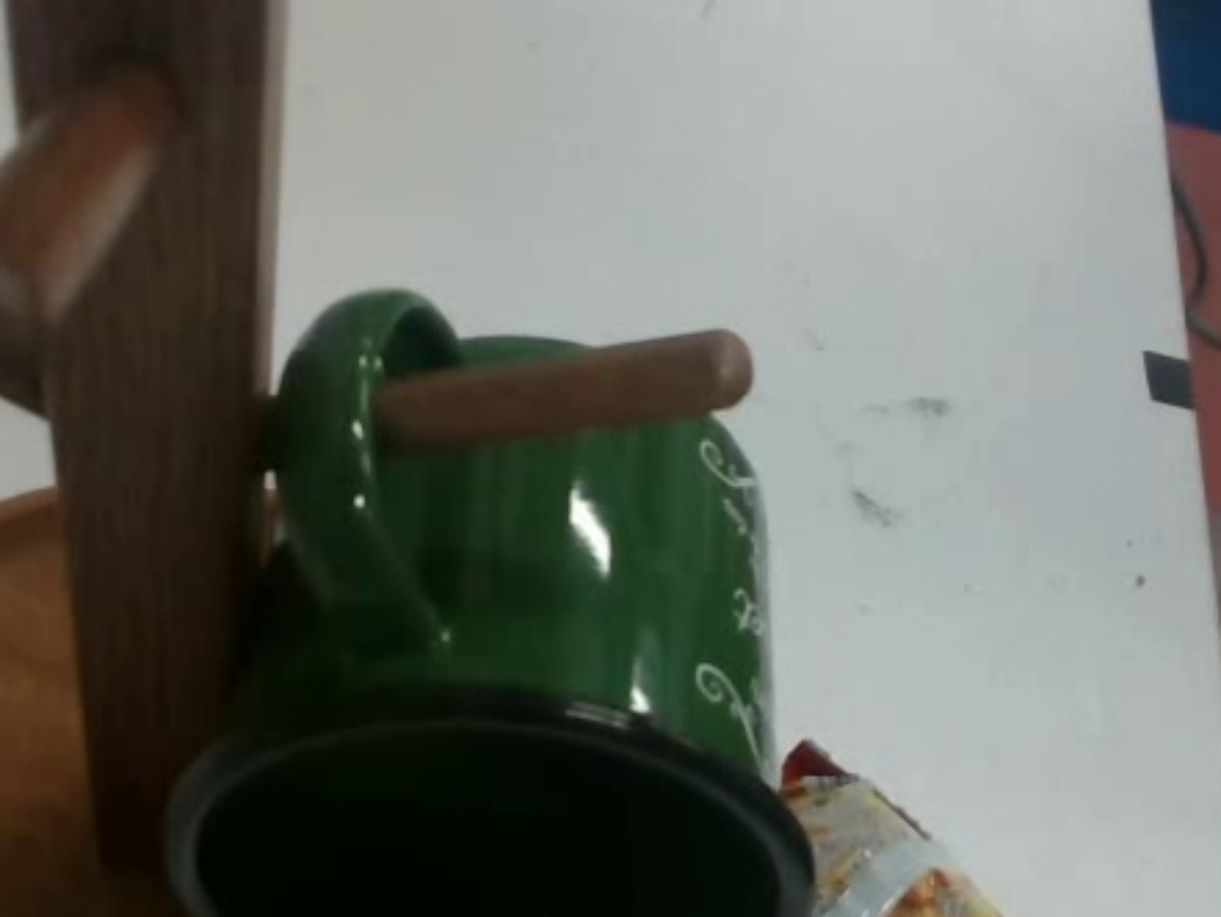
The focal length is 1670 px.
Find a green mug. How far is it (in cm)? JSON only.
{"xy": [501, 708], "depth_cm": 20.6}
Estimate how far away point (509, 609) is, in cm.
21.7
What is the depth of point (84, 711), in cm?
25.8
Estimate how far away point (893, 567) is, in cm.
41.3
